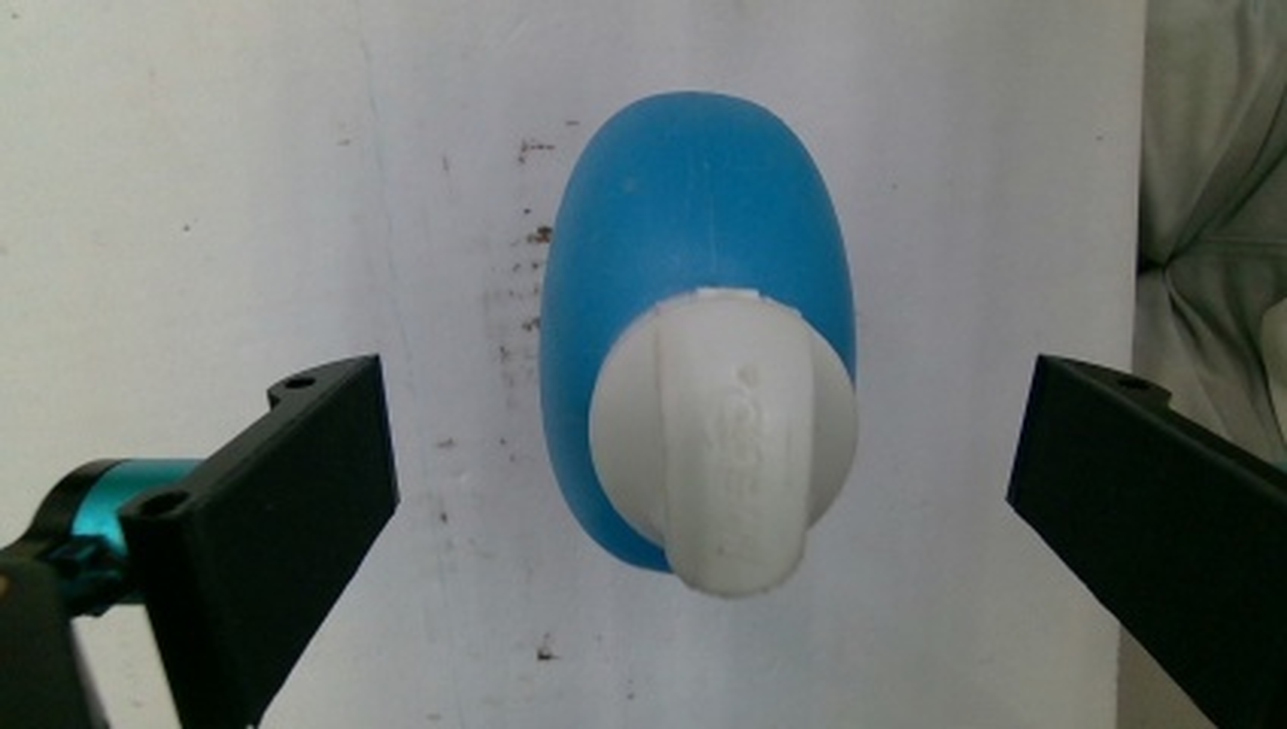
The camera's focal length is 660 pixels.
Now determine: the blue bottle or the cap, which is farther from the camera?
The blue bottle

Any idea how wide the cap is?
0.033 m

